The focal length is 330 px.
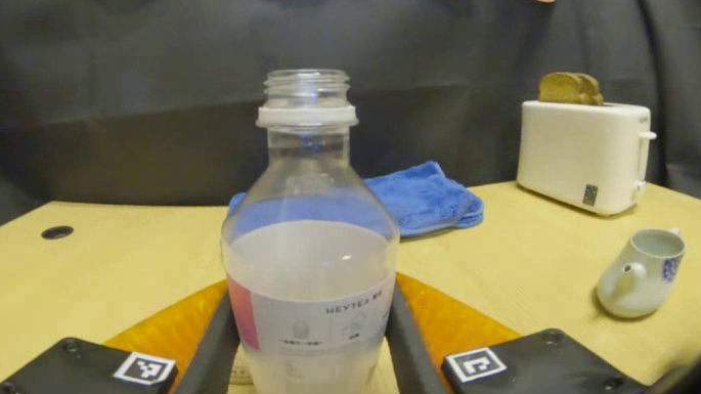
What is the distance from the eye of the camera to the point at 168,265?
13.55 inches

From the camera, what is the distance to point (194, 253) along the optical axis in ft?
1.236

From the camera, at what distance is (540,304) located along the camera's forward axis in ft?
0.817

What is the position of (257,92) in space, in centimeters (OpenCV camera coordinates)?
(-13.8, -17.5, 44.8)

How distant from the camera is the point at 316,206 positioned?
96 millimetres

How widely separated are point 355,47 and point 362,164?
21.1cm

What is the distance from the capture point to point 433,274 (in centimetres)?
32.9

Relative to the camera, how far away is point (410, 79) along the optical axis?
480mm

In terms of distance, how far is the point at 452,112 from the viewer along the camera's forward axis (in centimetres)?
51.7

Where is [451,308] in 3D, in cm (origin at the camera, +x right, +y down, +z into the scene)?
(3.9, 4.9, 11.4)

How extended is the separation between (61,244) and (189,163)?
26.6 centimetres

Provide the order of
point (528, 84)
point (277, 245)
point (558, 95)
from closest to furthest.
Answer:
point (277, 245) < point (558, 95) < point (528, 84)

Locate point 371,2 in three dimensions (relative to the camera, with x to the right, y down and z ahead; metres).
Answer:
(0.044, -0.334, 0.420)

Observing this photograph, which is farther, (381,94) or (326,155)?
(381,94)

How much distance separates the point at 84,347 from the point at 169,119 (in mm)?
471

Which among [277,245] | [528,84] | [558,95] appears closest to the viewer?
[277,245]

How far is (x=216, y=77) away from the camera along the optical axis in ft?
1.402

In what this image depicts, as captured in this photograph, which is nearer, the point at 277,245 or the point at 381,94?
the point at 277,245

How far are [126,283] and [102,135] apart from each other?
318mm

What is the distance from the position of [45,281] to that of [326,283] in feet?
1.300

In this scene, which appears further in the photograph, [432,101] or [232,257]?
[432,101]

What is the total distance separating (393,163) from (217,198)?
30.2 cm

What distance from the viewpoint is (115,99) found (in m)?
0.408
